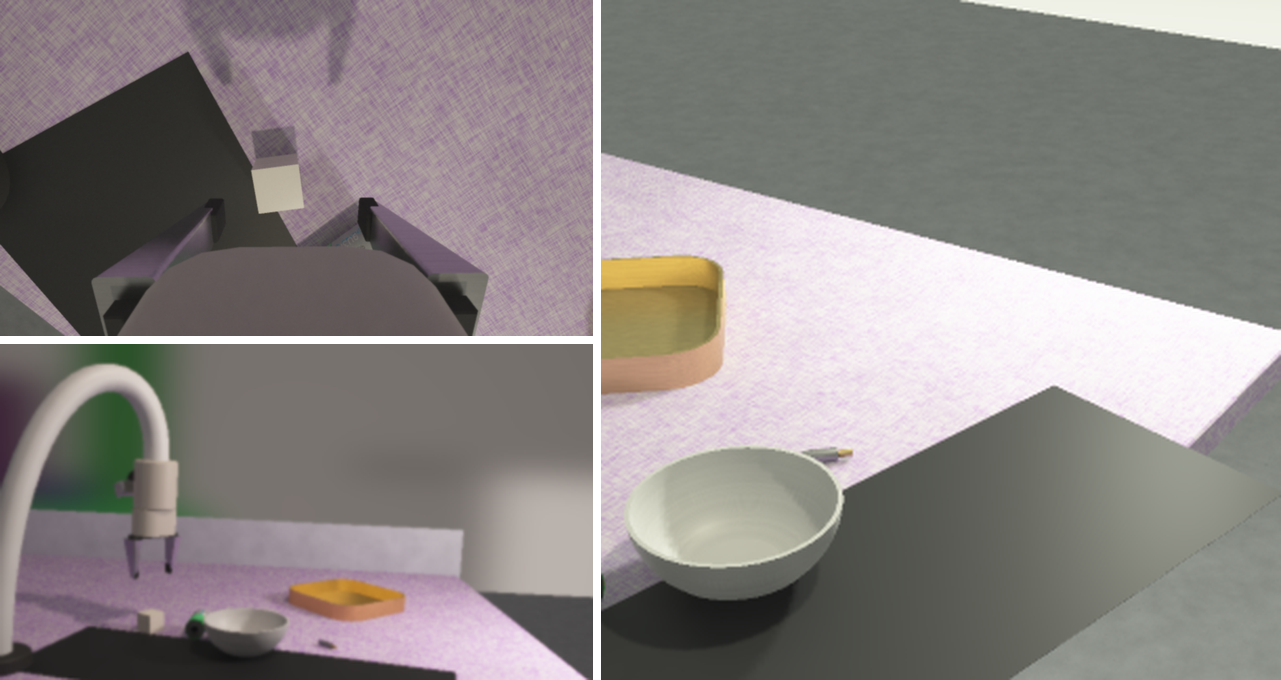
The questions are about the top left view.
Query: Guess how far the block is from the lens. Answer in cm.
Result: 19.9cm
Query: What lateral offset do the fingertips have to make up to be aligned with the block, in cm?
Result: 0.9cm to the left
